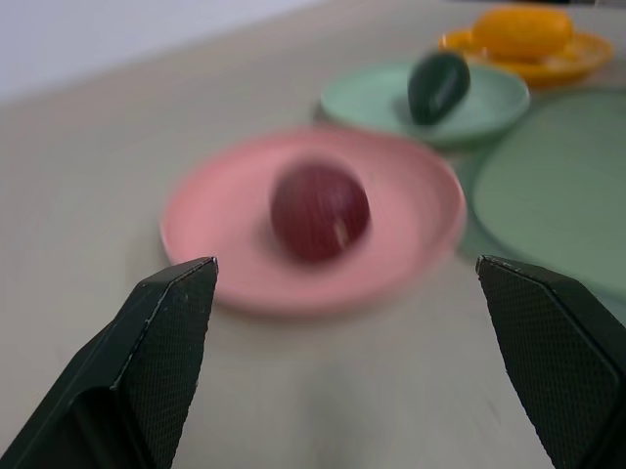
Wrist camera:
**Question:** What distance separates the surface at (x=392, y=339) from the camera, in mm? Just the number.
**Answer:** 189

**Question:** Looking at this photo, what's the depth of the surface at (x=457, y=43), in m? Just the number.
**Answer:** 0.478

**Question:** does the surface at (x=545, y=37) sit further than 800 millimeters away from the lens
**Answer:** nope

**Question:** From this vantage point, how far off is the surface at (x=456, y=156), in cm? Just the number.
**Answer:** 30.7

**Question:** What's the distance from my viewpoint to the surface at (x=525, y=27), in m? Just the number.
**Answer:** 0.417

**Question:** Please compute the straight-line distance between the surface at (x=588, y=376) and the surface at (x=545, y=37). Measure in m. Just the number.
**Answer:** 0.472

